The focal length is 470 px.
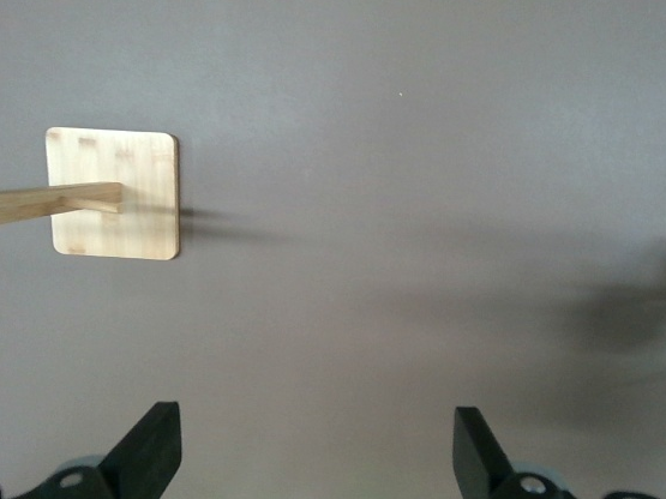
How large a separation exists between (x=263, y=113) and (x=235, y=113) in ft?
0.112

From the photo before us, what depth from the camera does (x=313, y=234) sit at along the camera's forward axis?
23.69 inches

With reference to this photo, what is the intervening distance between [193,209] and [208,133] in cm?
9.7

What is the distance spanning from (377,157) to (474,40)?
0.588 ft

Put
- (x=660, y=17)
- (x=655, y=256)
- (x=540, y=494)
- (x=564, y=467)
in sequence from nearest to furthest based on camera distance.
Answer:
(x=540, y=494) < (x=660, y=17) < (x=655, y=256) < (x=564, y=467)

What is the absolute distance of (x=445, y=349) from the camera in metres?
0.624

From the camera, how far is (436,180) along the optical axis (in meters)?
0.583

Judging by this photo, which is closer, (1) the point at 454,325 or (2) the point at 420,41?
(2) the point at 420,41

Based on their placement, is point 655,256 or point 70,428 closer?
point 655,256

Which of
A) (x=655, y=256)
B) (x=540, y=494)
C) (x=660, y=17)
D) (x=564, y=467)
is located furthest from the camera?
(x=564, y=467)

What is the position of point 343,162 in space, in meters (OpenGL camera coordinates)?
(0.014, 0.109, -0.584)

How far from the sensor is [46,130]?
1.940ft

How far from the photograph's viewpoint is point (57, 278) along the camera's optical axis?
0.627m

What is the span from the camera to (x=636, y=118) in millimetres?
559

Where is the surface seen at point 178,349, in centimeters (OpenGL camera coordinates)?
(-21.2, -13.7, -63.9)

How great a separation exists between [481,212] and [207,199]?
1.151 feet

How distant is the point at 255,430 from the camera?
657mm

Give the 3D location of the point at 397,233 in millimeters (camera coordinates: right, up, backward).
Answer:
(83, 21, -597)

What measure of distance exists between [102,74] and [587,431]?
2.616 ft

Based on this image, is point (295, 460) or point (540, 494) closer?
point (540, 494)

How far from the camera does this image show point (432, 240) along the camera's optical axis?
597mm

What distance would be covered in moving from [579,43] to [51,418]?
85.8 centimetres

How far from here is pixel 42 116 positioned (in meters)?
0.588
